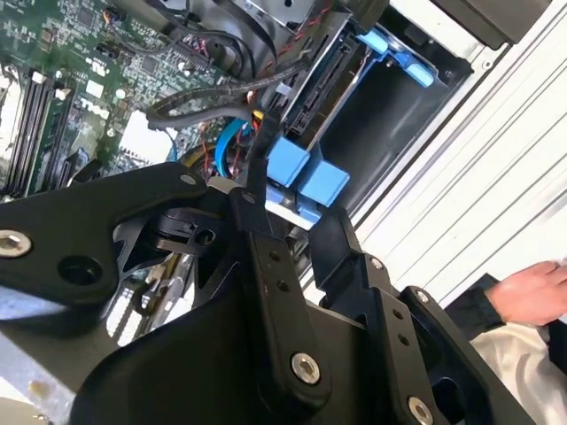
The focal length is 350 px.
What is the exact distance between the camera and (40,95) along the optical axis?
311 millimetres

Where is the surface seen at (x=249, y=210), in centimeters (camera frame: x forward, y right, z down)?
(11.0, -1.0, 0.0)

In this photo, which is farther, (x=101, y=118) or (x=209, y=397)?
(x=101, y=118)

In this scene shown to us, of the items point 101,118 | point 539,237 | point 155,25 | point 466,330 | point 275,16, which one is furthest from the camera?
point 466,330

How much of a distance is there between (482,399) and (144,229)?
3.98 inches

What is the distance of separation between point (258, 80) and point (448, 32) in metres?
0.10

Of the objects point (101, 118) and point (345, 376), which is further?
point (101, 118)

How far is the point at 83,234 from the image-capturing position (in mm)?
73

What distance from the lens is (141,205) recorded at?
0.09 m

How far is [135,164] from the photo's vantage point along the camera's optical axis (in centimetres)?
35.7

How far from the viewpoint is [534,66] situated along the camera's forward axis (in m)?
0.32

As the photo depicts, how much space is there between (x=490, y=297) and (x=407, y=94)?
1.733 feet

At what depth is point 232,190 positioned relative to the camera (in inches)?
4.65

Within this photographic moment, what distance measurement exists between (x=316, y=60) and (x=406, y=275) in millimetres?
341

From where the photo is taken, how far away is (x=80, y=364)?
6.1 centimetres

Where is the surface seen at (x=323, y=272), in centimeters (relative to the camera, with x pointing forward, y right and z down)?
(13.3, 1.6, 2.3)

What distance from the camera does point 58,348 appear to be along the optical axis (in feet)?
0.20

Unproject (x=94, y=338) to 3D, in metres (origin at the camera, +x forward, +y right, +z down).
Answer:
(0.066, -0.036, 0.024)

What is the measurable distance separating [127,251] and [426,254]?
0.41 meters

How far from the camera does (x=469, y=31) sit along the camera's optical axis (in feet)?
0.54

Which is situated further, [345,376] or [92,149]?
[92,149]

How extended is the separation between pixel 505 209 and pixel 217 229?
40.4 centimetres

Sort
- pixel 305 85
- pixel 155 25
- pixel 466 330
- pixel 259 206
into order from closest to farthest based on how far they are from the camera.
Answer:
1. pixel 259 206
2. pixel 305 85
3. pixel 155 25
4. pixel 466 330
